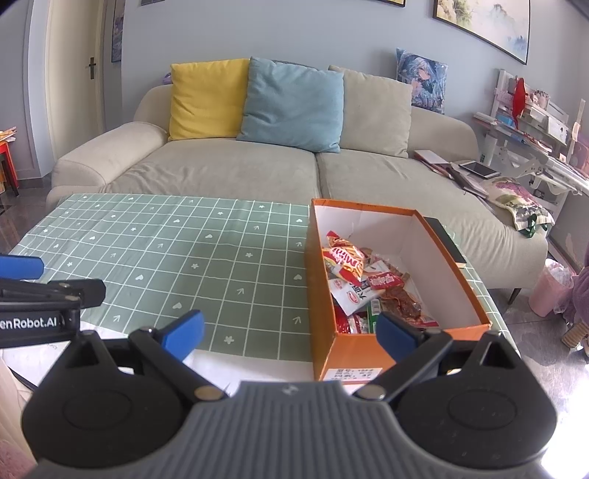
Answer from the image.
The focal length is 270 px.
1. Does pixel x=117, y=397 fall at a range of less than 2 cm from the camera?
No
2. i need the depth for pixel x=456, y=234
79 cm from the camera.
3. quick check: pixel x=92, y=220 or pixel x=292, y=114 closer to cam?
Pixel x=92, y=220.
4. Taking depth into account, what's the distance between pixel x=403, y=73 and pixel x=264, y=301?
Approximately 142 cm.
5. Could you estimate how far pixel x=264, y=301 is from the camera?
It's roughly 43 cm from the lens.
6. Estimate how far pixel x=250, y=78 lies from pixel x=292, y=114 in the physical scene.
26 cm or so.
